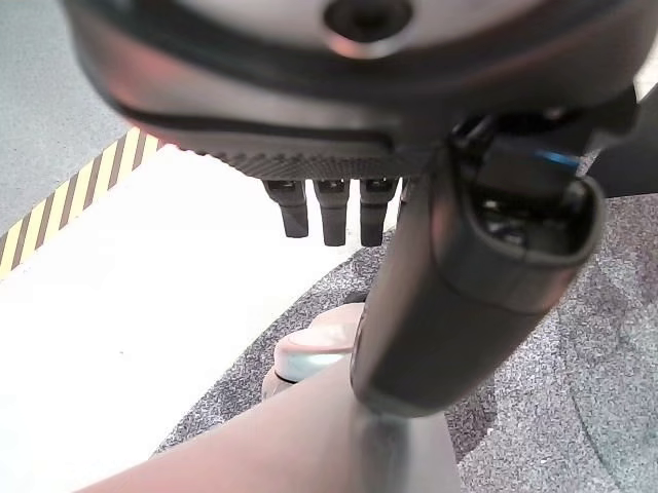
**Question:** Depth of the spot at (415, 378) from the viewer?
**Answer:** 2.7 inches

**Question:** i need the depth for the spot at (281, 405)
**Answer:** 4.1 inches

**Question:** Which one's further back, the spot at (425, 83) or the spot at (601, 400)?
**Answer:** the spot at (601, 400)

